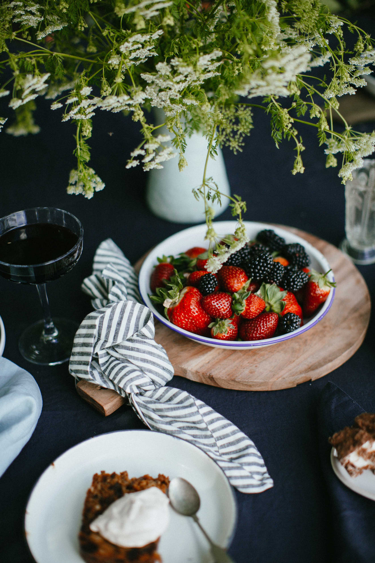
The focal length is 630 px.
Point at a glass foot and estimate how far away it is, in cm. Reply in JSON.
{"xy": [48, 344], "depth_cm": 67.4}
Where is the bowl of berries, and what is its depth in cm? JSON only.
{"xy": [238, 288], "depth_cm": 66.1}
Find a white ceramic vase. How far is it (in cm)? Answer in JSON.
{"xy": [183, 183], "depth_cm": 78.5}
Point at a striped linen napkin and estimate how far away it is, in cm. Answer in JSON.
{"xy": [150, 372], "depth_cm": 61.7}
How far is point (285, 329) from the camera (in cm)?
63.8
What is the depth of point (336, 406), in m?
0.591
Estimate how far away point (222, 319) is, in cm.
64.7
